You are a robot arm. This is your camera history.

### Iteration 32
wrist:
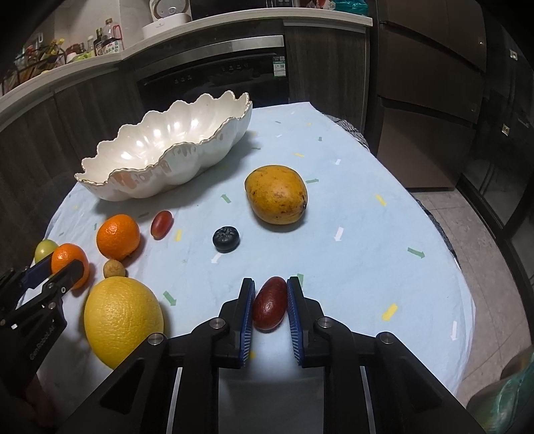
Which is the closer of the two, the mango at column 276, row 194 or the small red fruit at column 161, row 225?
mango

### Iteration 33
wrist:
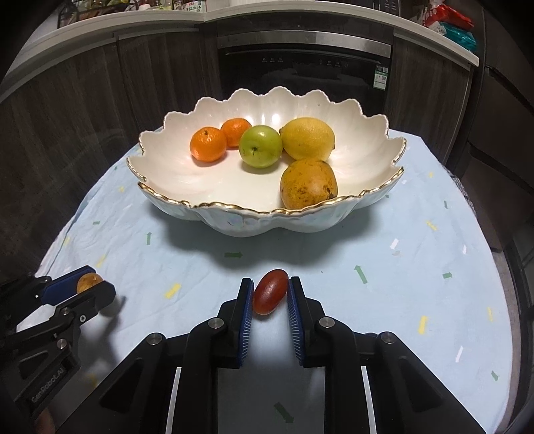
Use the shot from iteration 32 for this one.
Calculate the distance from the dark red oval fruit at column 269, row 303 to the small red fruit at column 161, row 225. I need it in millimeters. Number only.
132
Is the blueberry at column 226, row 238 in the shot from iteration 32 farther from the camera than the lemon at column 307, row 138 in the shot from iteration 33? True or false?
False
